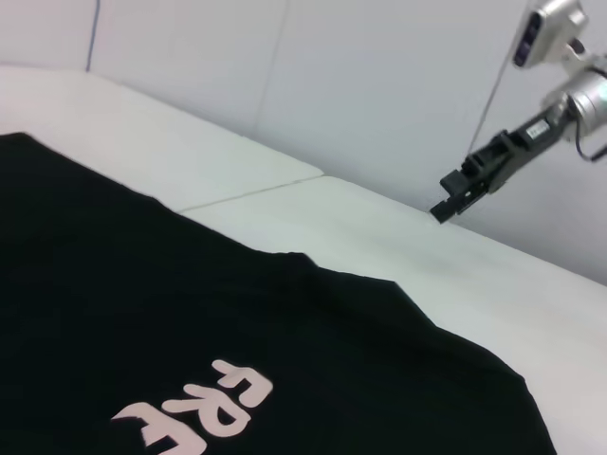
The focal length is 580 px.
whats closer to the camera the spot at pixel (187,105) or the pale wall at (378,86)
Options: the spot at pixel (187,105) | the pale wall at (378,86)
the pale wall at (378,86)
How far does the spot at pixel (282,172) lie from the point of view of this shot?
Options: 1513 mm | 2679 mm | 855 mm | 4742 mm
855 mm
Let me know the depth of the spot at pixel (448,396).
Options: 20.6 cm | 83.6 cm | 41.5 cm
41.5 cm
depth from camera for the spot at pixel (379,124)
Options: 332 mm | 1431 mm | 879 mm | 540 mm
879 mm
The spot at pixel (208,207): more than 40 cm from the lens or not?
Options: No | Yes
Yes
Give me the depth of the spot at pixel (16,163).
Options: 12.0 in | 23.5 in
23.5 in
